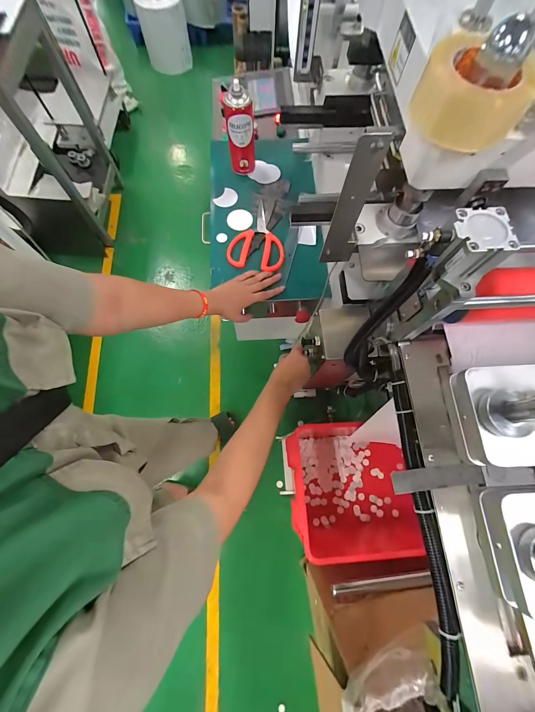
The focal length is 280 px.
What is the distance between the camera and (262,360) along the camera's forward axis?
1.412 m

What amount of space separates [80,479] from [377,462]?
1262 mm

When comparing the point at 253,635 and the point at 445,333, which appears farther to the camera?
the point at 253,635

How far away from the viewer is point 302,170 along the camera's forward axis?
758mm

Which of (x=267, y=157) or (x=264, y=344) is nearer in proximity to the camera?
(x=267, y=157)

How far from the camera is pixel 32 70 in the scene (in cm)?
172.4

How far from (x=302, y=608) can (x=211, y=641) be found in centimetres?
36.6

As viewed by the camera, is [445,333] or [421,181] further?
[445,333]

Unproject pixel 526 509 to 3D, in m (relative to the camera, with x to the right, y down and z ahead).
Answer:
(0.191, 0.114, 0.204)

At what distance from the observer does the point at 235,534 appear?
1316mm

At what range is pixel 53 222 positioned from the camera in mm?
1421

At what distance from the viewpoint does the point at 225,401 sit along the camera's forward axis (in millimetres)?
1433

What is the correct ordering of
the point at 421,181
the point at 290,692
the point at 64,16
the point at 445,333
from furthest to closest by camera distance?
the point at 64,16 → the point at 290,692 → the point at 445,333 → the point at 421,181

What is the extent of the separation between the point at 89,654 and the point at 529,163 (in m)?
0.648

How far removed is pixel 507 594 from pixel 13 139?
2639 millimetres

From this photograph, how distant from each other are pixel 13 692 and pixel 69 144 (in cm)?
225.6

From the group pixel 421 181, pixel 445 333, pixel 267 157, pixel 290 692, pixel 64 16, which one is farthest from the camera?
pixel 64 16

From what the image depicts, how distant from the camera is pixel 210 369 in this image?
1.430m

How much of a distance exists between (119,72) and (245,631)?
3.133 meters

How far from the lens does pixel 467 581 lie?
450mm

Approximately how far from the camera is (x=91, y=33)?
58.87 inches

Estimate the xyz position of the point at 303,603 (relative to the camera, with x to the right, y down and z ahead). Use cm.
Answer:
(14.5, 100.9, 112.2)

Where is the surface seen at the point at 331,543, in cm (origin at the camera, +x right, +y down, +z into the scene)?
(26.4, 76.6, 112.8)
